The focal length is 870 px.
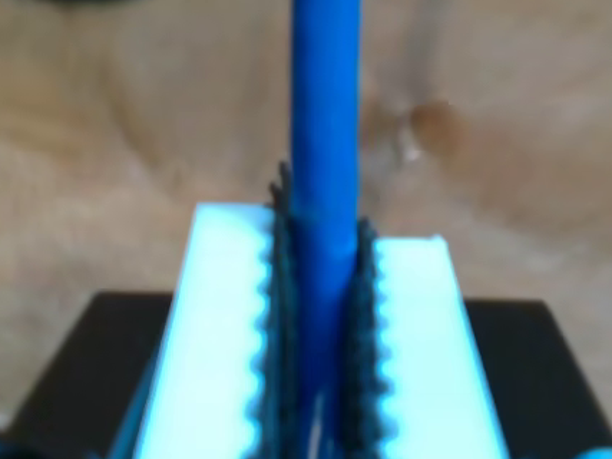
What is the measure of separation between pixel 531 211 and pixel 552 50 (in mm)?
37

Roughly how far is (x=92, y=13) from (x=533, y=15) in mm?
87

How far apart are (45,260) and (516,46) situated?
0.118m

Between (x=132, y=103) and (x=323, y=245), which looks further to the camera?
(x=132, y=103)

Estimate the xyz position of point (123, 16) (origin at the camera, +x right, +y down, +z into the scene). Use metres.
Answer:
(-0.036, -0.042, 0.178)

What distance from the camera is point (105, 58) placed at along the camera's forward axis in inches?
7.19

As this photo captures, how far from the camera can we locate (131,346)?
3.54 inches

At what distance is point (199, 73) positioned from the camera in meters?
0.183

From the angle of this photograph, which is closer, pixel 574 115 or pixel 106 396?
pixel 106 396

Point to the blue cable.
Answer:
(326, 65)

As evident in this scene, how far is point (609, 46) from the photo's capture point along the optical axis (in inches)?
6.89

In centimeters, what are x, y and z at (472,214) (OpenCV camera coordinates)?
(3.8, -0.3, 19.7)

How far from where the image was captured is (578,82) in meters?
0.180

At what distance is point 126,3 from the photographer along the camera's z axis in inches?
6.95

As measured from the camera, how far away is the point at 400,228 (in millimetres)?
200

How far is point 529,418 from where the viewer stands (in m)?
0.080

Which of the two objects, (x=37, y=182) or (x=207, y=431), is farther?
(x=37, y=182)
